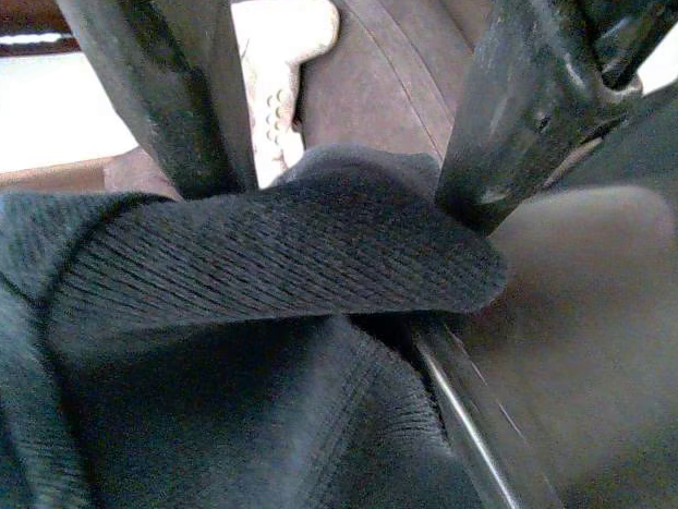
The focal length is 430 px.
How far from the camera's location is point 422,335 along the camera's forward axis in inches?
2.99

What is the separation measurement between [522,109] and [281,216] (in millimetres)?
37

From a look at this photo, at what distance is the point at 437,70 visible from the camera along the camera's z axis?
55.1 cm

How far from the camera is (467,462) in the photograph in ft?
0.23

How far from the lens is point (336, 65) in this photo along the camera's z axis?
1.944ft

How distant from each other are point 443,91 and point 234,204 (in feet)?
1.78

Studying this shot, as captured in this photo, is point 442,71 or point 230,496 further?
point 442,71

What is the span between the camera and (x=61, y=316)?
2.43 inches

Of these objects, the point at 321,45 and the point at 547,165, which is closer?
the point at 547,165

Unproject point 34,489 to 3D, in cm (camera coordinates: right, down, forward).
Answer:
(-4.6, 3.5, 6.5)

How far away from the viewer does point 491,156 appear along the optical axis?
0.07 m

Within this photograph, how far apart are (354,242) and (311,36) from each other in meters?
0.56

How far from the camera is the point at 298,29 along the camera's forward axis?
1.796 feet

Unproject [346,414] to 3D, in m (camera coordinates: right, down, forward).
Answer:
(0.001, 0.028, 0.074)

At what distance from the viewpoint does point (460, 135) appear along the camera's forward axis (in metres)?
0.07

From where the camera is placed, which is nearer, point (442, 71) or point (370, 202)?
point (370, 202)

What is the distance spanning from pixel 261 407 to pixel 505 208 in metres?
0.06

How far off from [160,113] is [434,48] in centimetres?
57.4

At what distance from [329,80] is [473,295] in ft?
1.93

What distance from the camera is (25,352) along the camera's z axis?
0.06m

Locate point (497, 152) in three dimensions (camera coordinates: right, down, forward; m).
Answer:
(0.025, -0.016, 0.068)
